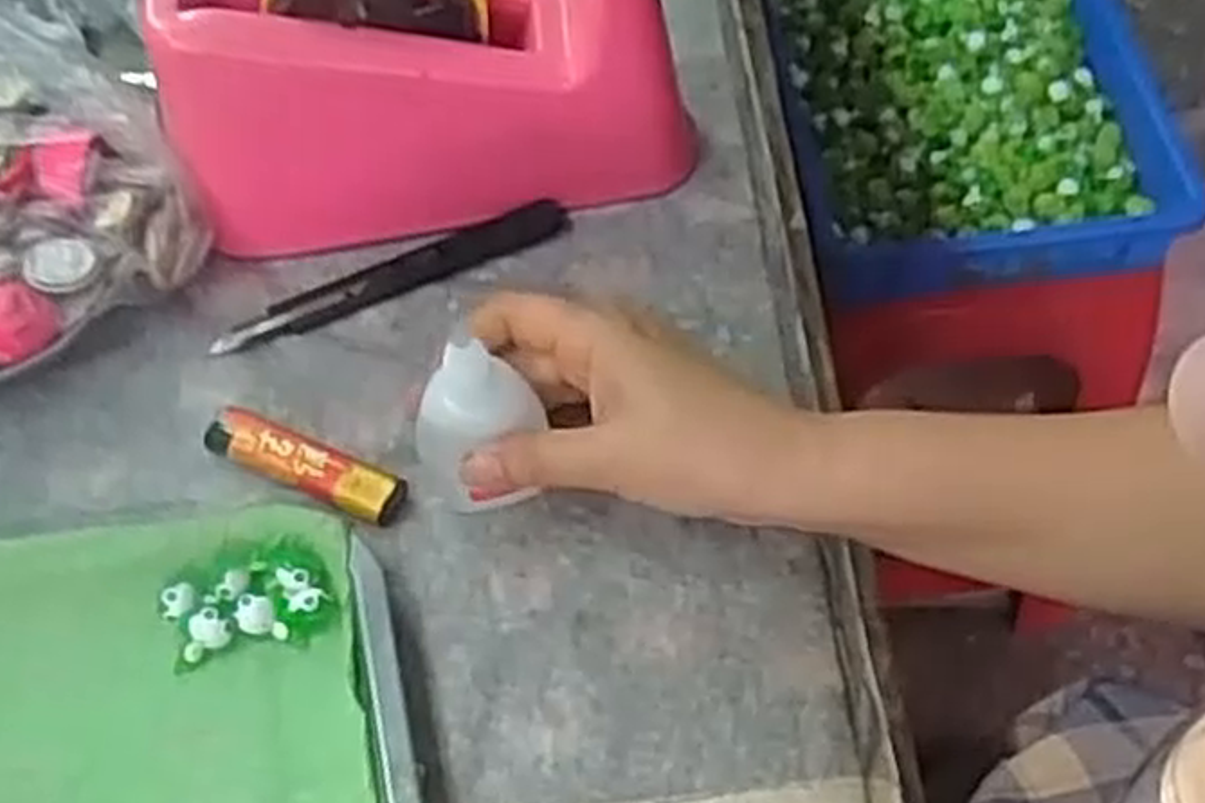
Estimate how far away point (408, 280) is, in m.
0.54
